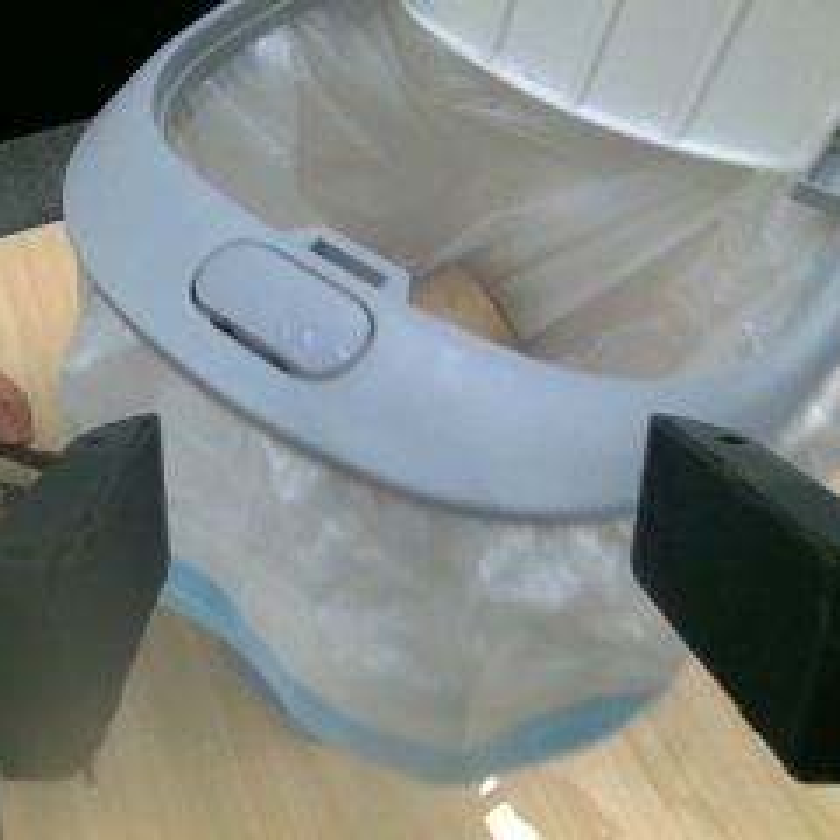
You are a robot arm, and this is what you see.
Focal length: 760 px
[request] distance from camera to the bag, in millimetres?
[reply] roughly 327 millimeters
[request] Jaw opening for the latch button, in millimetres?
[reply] roughly 21 millimeters
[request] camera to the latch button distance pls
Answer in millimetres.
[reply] roughly 156 millimeters
